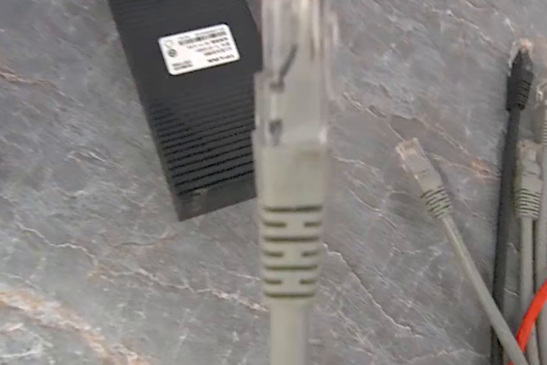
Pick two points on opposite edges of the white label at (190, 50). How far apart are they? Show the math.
Physical size: about 3.6 cm
Edge pixels: (164, 57), (234, 40)
Apparent size = sqrt((234 - 164)^2 + (57 - 40)^2) = 72 px
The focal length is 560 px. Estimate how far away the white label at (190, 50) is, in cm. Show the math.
Distance from the camera = focal length * physical size / apparent size = 560 * 3.6 / 72 = 28.0 cm
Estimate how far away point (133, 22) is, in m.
0.276
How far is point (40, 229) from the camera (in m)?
0.264
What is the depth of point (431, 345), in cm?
28.5
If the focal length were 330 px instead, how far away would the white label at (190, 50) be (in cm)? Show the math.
Distance from the camera = focal length * physical size / apparent size = 330 * 3.6 / 72 = 16.5 cm
